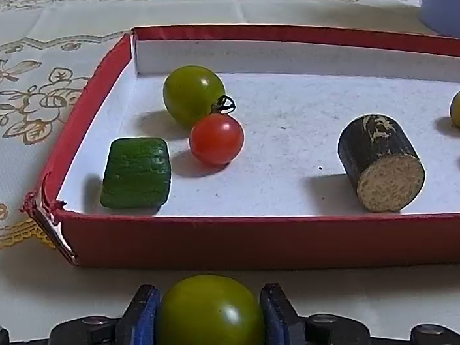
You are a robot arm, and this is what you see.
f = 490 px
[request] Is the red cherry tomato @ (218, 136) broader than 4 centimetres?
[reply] no
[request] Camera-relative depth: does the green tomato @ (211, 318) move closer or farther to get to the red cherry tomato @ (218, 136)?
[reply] farther
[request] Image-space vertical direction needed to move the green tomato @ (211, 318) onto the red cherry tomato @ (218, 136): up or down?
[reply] up
